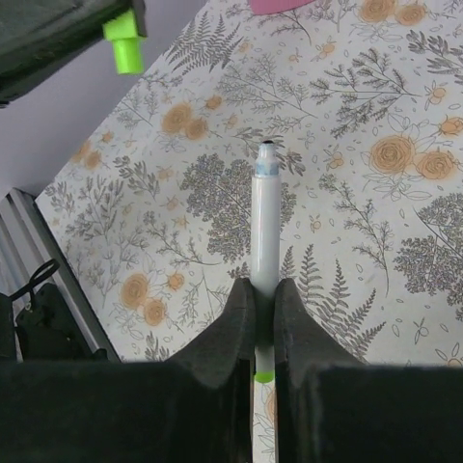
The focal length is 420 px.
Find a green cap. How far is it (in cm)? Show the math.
Location: (121, 31)
Endpoints: (113, 49), (142, 39)
Size in the image = √((142 − 113)² + (49 − 39)²) = 31 px
Real size ≈ 1.1 cm
Depth = focal length × real size / size in the image = 420 × 1.1 / 31 = 14.9 cm
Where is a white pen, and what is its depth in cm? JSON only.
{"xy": [265, 224], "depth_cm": 12.9}
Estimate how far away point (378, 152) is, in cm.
38.6
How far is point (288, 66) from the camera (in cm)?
47.2
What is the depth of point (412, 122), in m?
0.381
